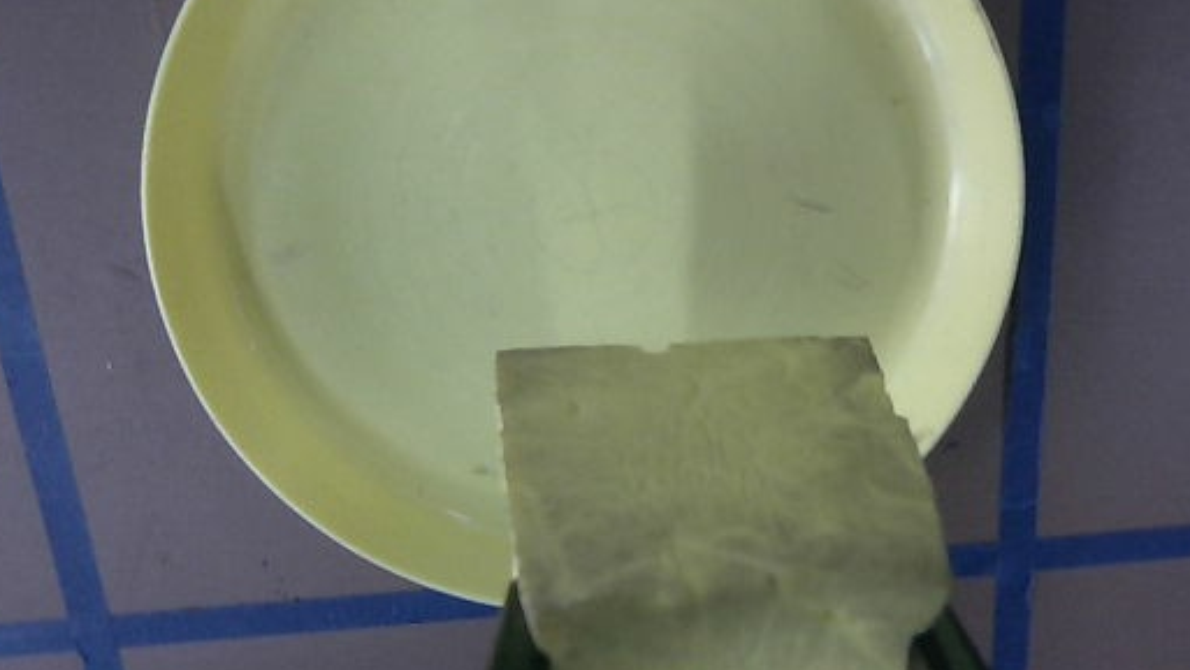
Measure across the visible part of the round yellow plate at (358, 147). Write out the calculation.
Actual size ≈ 18.3 cm
Edges: (158, 305), (982, 12)
Apparent size = √((982 - 158)² + (305 - 12)²) = 875 px
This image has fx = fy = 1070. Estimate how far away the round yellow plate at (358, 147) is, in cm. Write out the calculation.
Depth = focal length × actual size / apparent size = 1070 × 18.3 / 875 = 22.4 cm
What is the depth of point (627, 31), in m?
0.230
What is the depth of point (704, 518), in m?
0.141
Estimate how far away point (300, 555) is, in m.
0.267
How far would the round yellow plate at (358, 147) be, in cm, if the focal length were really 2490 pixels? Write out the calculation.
Depth = focal length × actual size / apparent size = 2490 × 18.3 / 875 = 52.1 cm
